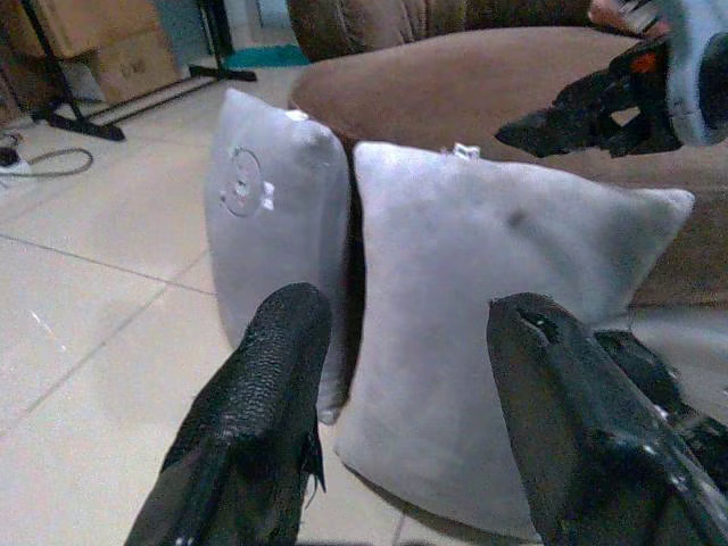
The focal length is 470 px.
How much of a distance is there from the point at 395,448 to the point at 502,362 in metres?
0.444

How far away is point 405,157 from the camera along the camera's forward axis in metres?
0.445

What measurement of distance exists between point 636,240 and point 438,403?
0.221 m

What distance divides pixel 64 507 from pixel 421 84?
26.66 inches

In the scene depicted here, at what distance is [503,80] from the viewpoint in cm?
49.6

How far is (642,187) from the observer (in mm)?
422

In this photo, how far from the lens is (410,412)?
0.468 m

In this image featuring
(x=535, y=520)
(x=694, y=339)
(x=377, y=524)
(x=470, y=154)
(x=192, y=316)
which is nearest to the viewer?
(x=535, y=520)

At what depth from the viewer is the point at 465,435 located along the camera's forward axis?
43.5 cm

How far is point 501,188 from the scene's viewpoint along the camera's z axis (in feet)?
1.263

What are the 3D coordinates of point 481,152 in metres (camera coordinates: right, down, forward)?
(0.108, -0.118, 0.453)

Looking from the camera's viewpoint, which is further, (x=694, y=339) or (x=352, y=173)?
(x=352, y=173)

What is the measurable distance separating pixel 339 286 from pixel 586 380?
1.579ft

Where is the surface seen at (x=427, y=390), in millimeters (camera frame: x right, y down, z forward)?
(54, 112, 444)

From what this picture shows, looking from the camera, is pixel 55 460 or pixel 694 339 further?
pixel 55 460

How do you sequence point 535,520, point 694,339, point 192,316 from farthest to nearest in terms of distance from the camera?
1. point 192,316
2. point 694,339
3. point 535,520

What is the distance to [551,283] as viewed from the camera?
364 mm

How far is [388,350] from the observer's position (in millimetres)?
468

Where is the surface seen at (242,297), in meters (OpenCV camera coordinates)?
(-0.162, 0.030, 0.586)

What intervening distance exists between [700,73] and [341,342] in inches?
17.73

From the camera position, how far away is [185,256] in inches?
38.61

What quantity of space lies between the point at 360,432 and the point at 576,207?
0.354 meters

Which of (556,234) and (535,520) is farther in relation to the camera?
(556,234)
